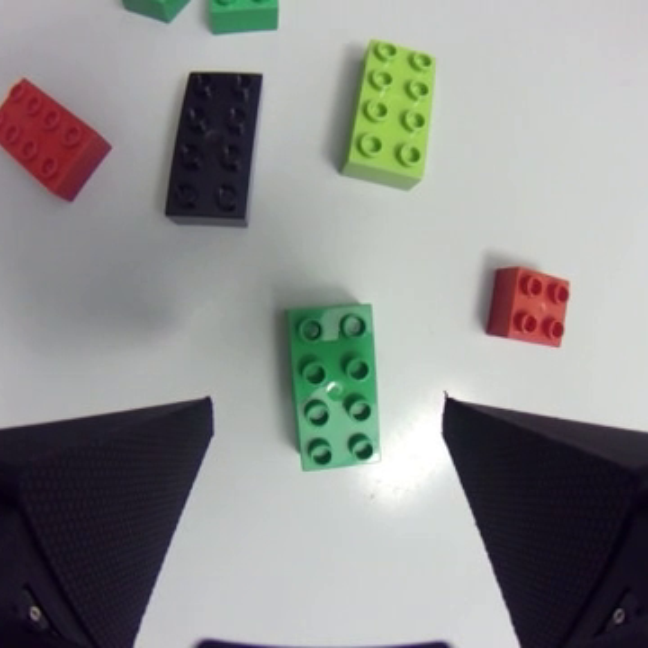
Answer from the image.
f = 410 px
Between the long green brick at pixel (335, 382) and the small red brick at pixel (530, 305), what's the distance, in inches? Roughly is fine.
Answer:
Estimated: 4 in.
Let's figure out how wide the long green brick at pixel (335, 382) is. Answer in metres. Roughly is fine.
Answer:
Probably around 0.03 m.
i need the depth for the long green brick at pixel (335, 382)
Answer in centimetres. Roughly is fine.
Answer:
Its depth is about 15 cm.
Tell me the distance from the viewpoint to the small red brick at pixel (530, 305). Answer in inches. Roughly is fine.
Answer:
6 in from the camera.
